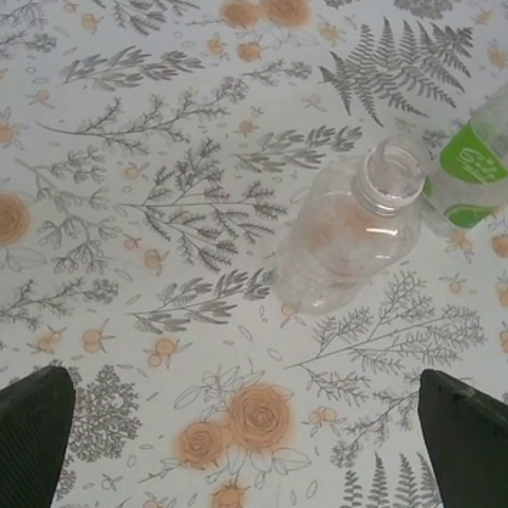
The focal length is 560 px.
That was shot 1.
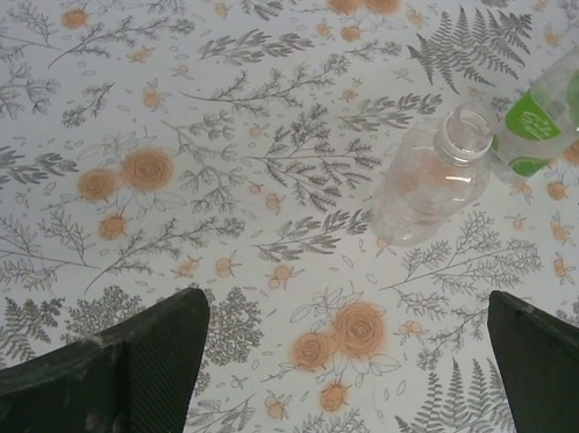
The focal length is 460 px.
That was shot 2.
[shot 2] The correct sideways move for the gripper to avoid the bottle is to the left.
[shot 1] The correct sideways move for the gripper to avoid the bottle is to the left.
